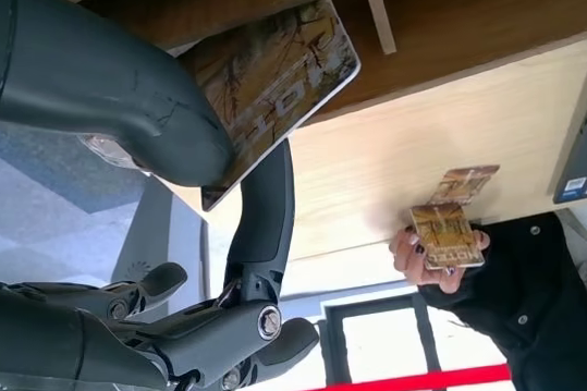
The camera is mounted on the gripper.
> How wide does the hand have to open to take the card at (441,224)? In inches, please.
2.2 in.
